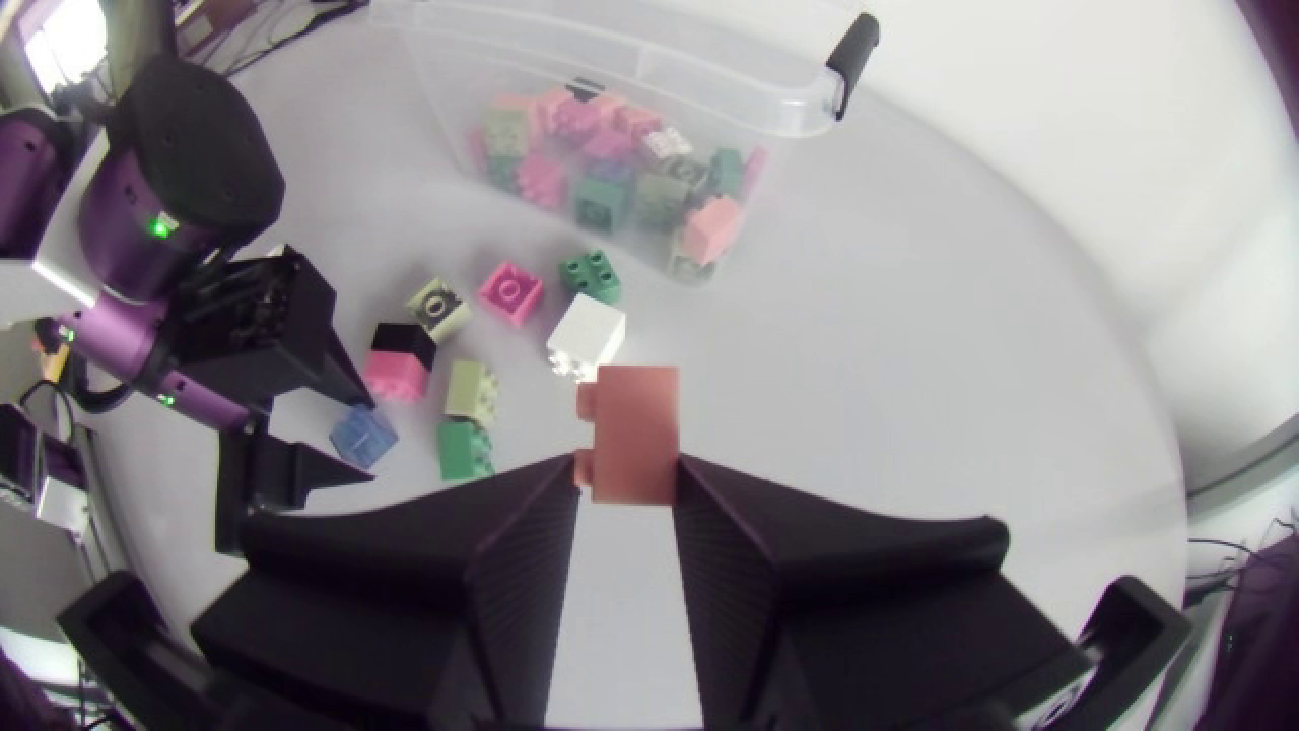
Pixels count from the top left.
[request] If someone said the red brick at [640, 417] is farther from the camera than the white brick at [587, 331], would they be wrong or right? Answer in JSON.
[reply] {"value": "wrong"}
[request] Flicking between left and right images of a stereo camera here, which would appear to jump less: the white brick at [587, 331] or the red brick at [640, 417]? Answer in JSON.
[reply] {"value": "the white brick"}
